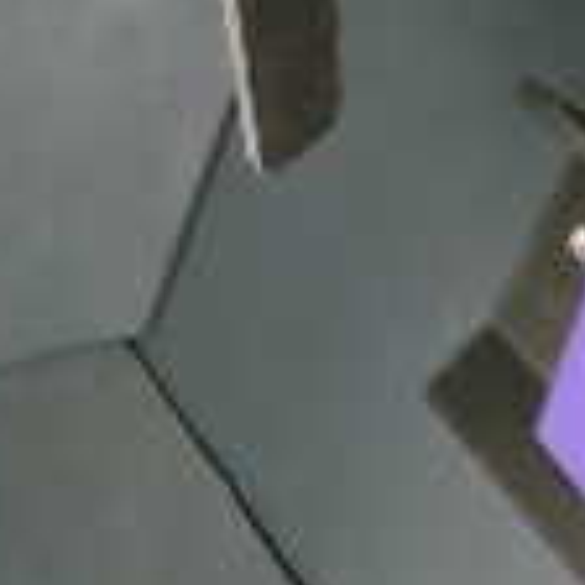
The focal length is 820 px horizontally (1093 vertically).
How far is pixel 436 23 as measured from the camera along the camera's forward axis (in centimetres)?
38.1

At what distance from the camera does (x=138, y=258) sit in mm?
480

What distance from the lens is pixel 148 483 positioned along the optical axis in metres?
0.460

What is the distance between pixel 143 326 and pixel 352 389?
144mm

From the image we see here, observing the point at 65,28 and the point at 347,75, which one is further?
the point at 65,28

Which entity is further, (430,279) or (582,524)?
(430,279)

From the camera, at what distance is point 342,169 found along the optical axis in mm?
413

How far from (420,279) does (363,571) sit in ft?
0.377

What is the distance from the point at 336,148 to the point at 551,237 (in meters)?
0.122

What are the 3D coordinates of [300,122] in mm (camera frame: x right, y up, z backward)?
(2, 26, -173)

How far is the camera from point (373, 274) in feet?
1.317

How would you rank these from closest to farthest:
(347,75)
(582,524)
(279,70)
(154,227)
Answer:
(279,70), (582,524), (347,75), (154,227)

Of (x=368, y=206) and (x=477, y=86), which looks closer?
(x=477, y=86)

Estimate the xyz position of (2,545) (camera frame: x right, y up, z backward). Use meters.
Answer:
(-0.155, -0.103, -0.454)

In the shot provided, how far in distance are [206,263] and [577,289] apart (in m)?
0.218

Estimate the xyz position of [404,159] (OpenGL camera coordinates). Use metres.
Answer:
(0.054, 0.047, -0.391)

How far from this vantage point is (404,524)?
38.8cm

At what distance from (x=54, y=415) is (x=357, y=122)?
21.9cm

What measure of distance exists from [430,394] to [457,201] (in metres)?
0.074

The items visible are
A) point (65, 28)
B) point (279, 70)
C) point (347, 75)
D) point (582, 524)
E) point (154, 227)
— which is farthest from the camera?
point (154, 227)

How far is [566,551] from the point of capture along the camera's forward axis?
0.299 m

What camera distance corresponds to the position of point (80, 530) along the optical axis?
452 mm

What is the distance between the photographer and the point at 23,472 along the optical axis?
47.4 cm
